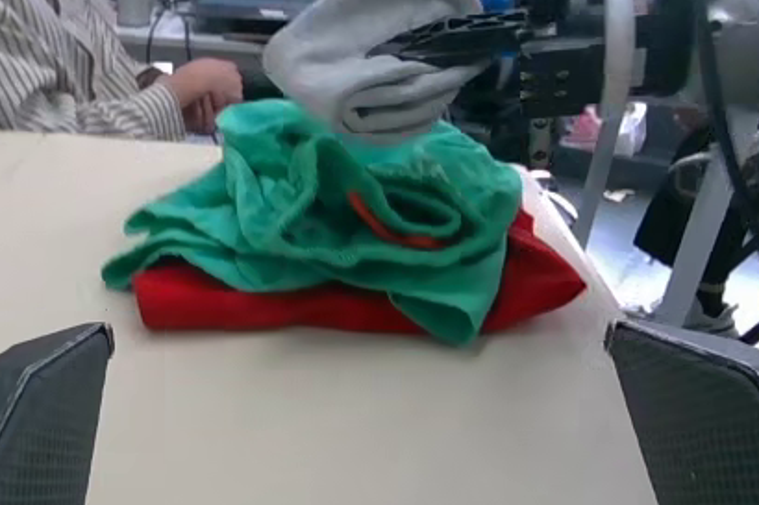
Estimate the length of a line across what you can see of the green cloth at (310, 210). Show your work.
Actual span ≈ 19.5 cm
Opposite edges: (179, 189), (505, 243)
Span in the image = √((505 - 179)² + (243 - 189)²) = 330 px
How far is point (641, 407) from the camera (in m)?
0.09
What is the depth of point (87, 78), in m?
0.87
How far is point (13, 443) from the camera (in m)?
0.07
